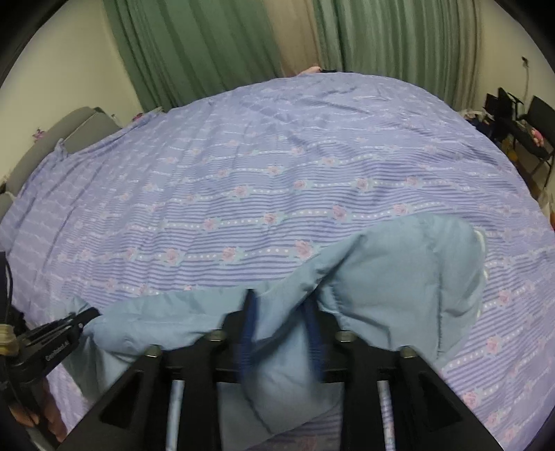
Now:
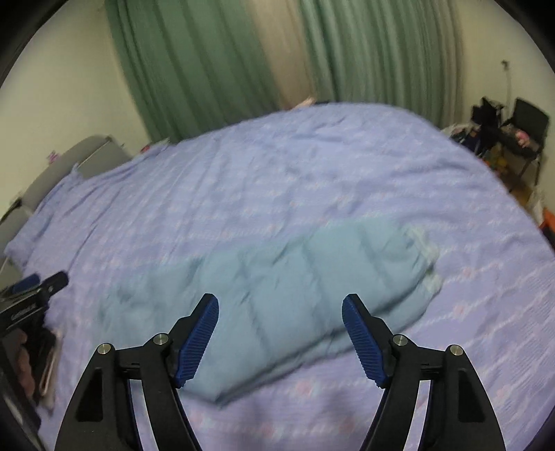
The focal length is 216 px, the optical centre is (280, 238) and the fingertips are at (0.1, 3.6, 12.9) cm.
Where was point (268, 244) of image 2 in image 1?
[266, 243]
